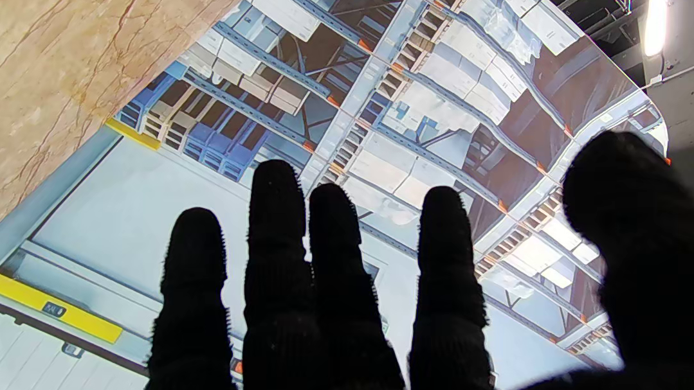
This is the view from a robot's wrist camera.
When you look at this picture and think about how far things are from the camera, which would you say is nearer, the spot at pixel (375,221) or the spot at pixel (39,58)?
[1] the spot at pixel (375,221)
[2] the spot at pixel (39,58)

[2] the spot at pixel (39,58)

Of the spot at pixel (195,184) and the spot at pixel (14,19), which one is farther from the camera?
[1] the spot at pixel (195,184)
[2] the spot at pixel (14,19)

[1] the spot at pixel (195,184)

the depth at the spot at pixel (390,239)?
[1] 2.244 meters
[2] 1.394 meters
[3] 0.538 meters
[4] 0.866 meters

[3] 0.538 meters

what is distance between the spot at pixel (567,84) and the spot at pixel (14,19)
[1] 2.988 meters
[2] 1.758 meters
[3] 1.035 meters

[3] 1.035 meters

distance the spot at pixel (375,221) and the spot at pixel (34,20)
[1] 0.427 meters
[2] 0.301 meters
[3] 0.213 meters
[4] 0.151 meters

[1] 0.427 meters

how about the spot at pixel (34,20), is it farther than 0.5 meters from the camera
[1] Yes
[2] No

[2] No

